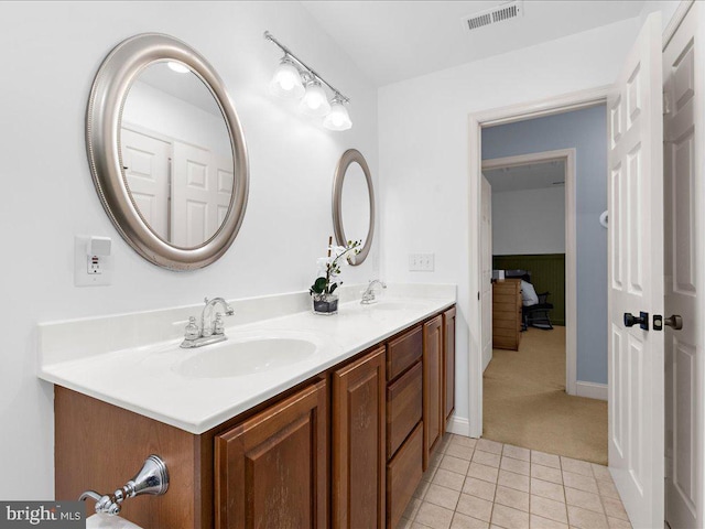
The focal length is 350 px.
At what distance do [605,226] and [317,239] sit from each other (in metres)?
2.34

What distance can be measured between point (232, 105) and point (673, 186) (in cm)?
176

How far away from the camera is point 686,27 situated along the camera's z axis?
4.07ft

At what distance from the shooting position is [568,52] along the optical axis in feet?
6.59

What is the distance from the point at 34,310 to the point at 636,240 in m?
1.98

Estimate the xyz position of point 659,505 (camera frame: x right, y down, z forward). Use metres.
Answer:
(1.06, 0.83, 1.21)

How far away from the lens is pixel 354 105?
228 centimetres

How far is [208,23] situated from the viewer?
4.26ft

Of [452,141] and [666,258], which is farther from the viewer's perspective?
[452,141]

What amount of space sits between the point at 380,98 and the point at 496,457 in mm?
2446

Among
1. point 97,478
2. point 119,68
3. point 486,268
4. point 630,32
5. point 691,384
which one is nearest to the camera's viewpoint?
point 97,478

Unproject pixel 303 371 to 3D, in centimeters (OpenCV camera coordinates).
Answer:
(-11, 25, 81)

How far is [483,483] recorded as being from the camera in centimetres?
175

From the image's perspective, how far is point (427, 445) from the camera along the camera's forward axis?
5.53 ft

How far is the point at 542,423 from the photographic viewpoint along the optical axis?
236 centimetres

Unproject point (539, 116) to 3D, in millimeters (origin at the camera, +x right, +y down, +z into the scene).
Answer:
(1130, -897, 2133)

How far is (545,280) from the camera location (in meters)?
6.16

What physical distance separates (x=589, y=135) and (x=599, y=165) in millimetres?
273

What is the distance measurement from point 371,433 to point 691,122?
60.7 inches

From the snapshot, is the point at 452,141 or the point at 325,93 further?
the point at 452,141

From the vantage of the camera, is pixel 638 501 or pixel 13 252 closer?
pixel 13 252

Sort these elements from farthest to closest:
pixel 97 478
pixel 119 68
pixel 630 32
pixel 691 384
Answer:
pixel 630 32
pixel 691 384
pixel 119 68
pixel 97 478

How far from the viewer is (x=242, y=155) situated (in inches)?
54.8
